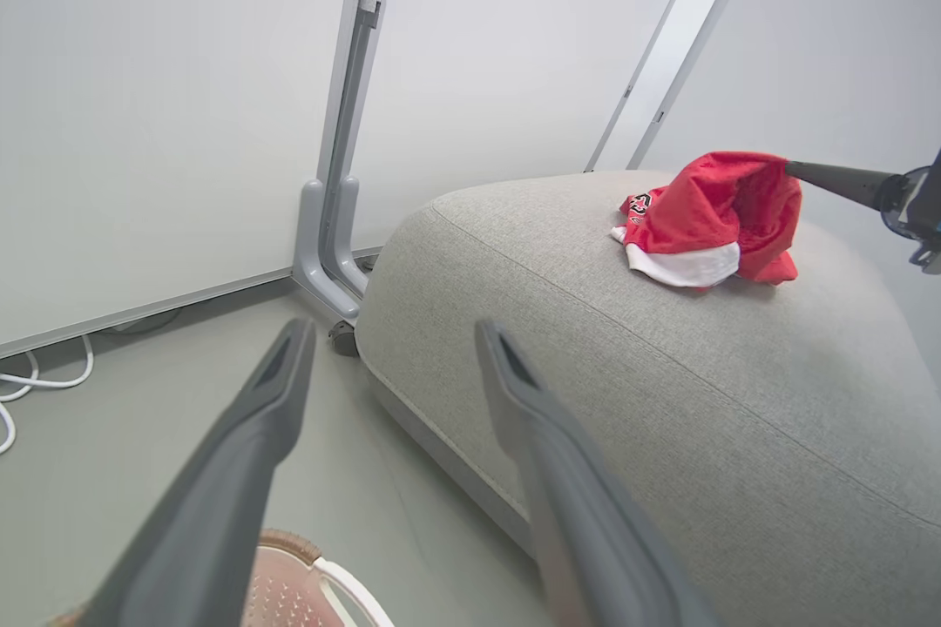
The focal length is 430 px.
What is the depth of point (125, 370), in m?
0.60
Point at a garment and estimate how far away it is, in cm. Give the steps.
Location: (708, 229)
Edge pixels: (706, 154), (706, 286)
Span in pixels = 286 - 154 = 132 px
Physical span ≈ 11.3 cm
Depth = focal length * physical span / span in pixels = 430 * 11.3 / 132 = 36.8 cm
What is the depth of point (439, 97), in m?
0.80
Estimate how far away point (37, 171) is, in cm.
42.3
